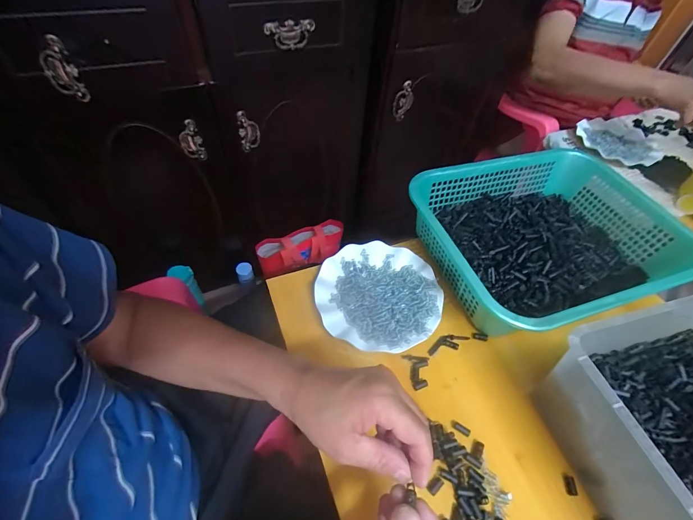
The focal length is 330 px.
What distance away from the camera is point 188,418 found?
448 mm

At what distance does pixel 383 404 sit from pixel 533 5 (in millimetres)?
895

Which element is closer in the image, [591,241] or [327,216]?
[591,241]

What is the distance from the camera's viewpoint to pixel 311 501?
48.2 cm

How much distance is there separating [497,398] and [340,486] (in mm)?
222

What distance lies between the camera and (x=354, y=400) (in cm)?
26.0

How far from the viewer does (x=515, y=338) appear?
0.476 m

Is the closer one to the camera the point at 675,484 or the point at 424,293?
the point at 675,484

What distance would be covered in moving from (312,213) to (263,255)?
18.5 centimetres

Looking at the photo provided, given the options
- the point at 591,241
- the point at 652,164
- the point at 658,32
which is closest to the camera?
the point at 591,241

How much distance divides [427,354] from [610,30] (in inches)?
39.48

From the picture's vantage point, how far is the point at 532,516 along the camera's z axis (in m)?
0.358

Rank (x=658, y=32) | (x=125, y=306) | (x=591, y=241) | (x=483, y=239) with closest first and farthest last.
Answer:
(x=125, y=306) → (x=483, y=239) → (x=591, y=241) → (x=658, y=32)

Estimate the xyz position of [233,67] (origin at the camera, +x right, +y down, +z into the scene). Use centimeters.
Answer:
(-20.4, -34.8, 60.2)

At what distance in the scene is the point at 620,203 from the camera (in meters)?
0.591

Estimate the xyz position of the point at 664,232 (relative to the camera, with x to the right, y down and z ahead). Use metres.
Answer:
(0.507, -0.043, 0.529)

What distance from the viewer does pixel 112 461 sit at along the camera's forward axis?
295 mm

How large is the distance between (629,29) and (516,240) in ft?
2.821

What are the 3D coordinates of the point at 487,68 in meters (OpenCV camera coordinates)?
(0.346, -0.469, 0.815)

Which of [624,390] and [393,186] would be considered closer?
[624,390]

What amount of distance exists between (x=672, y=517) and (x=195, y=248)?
1.046 m

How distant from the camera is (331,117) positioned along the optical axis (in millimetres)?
744

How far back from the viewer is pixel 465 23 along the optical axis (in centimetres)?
70.0
